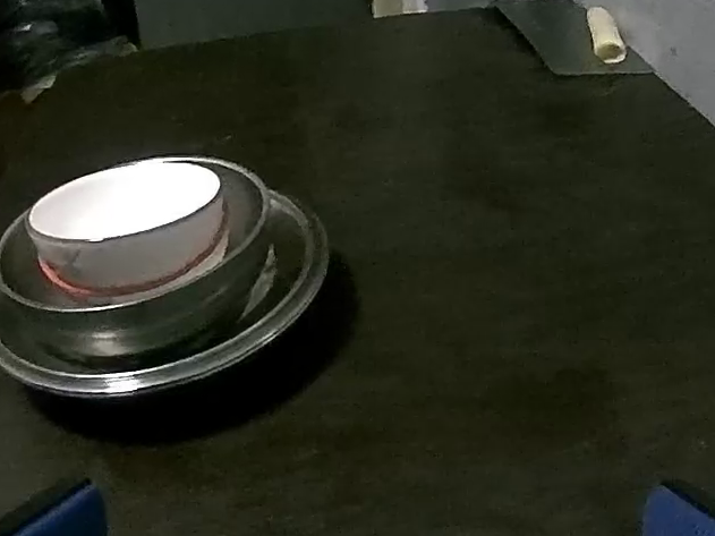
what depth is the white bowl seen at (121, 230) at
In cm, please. About 33.3 centimetres.
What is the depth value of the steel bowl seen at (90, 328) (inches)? About 13.0 inches.
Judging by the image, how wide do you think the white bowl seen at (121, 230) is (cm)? About 8.3 centimetres.
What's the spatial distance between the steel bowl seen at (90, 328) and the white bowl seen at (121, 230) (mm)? About 42 millimetres.
